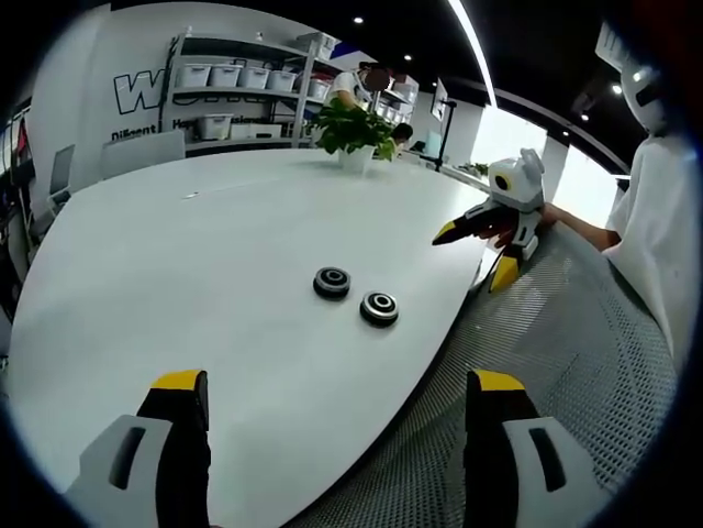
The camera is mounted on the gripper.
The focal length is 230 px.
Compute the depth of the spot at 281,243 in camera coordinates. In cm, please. 35 cm
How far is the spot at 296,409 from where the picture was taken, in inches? 6 in
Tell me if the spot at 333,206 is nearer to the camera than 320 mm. nope
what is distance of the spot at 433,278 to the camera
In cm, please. 35 cm
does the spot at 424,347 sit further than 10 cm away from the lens yep
